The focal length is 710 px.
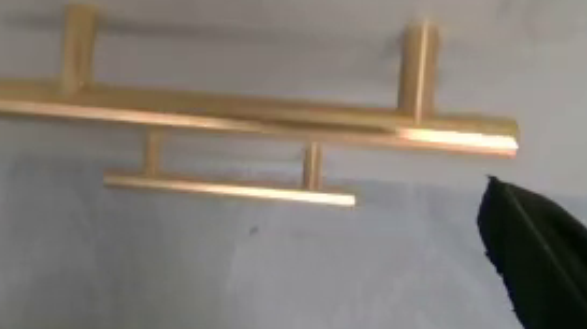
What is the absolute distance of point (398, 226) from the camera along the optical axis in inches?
23.22

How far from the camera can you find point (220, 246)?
586 mm

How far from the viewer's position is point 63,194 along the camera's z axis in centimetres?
57.8

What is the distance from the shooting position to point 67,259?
1.895 ft

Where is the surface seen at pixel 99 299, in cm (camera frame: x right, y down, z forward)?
(-16.8, 11.7, 58.7)

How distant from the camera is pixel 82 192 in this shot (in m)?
0.581

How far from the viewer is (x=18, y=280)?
1.864 ft

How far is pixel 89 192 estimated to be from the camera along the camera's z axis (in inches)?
22.89

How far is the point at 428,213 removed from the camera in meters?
0.594

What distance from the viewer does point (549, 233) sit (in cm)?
11.0

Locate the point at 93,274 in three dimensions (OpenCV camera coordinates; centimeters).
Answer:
(-17.2, 9.4, 58.3)
